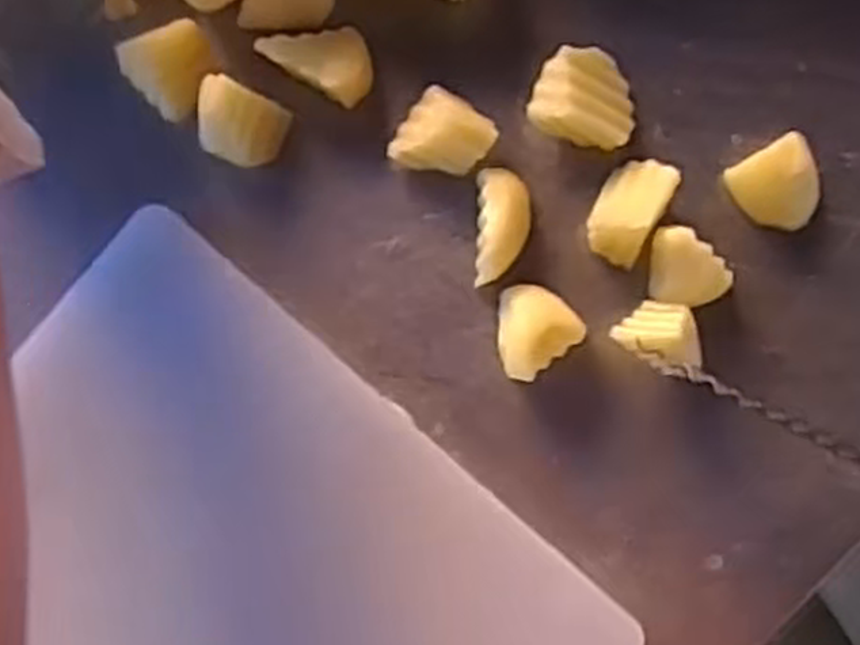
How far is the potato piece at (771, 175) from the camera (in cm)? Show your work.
Opposite edges: (733, 202), (814, 155)
True span ≈ 3.6 cm
Span in the image = √((814 − 733)² + (202 − 155)²) = 94 px
Focal length ≈ 1080 px
Depth = focal length × true span ÷ span in the image = 1080 × 3.6 ÷ 94 = 41.4 cm
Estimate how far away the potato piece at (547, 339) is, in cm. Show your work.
Opposite edges: (530, 284), (530, 382)
True span ≈ 3.7 cm
Span in the image = 382 − 284 = 98 px
Depth = focal length × true span ÷ span in the image = 1080 × 3.7 ÷ 98 = 40.8 cm
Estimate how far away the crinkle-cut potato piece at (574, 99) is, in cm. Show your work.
Opposite edges: (526, 108), (634, 108)
True span ≈ 4.1 cm
Span in the image = 634 − 526 = 108 px
Depth = focal length × true span ÷ span in the image = 1080 × 4.1 ÷ 108 = 41.0 cm
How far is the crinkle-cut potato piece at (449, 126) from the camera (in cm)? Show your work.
Opposite edges: (455, 94), (405, 169)
True span ≈ 3.4 cm
Span in the image = √((455 − 405)² + (169 − 94)²) = 90 px
Depth = focal length × true span ÷ span in the image = 1080 × 3.4 ÷ 90 = 40.8 cm
